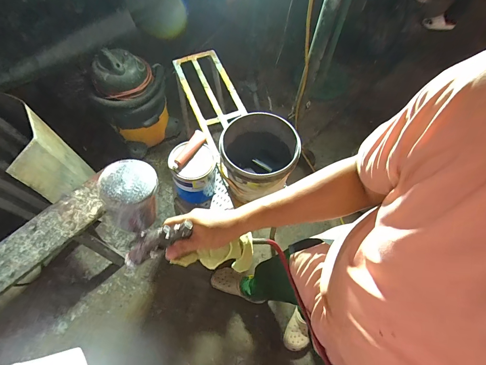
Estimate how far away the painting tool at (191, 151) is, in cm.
97.8
